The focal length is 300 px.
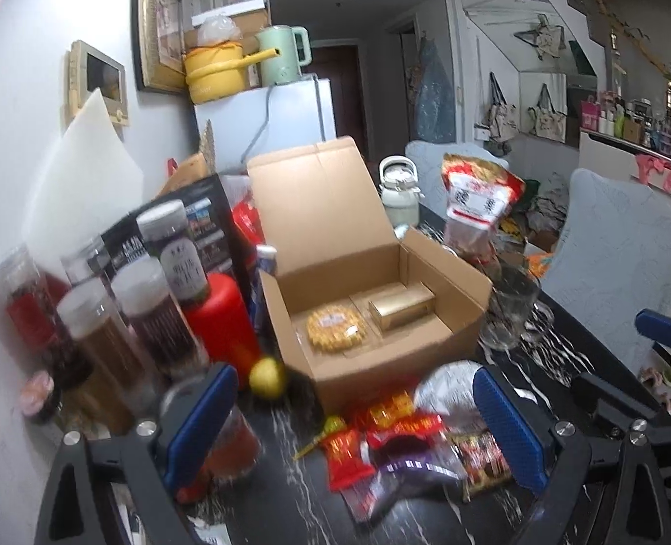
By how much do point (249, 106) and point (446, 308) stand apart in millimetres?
950

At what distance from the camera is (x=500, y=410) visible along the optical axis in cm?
8.1

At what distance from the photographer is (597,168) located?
45.77 inches

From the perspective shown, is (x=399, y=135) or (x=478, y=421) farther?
(x=399, y=135)

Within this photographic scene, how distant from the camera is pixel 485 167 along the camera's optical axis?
1.558 ft

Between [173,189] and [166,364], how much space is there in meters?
0.294

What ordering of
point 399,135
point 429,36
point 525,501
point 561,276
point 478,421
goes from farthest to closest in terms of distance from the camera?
point 399,135, point 429,36, point 561,276, point 478,421, point 525,501

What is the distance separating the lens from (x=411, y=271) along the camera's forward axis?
53.0cm

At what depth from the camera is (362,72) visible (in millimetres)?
3261

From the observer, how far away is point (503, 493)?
8.62 inches

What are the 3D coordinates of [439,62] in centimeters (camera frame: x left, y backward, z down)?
(-76.3, -178.5, -161.4)

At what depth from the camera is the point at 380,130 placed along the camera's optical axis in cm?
343.6

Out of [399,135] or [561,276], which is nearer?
[561,276]

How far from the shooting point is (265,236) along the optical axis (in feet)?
1.662

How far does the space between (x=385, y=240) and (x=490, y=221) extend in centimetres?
19.6

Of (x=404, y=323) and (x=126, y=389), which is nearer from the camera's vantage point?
(x=126, y=389)

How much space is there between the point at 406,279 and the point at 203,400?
50.2cm

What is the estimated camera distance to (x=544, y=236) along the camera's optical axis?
1666 millimetres

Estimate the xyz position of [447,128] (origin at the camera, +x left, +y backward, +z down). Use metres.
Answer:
(-0.808, -1.926, -1.072)

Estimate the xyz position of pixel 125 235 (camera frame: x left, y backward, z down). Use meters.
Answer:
(0.288, -0.336, -0.052)

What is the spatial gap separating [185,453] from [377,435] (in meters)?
0.270

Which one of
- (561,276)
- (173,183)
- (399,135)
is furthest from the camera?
(399,135)

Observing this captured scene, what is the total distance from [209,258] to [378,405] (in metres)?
0.318
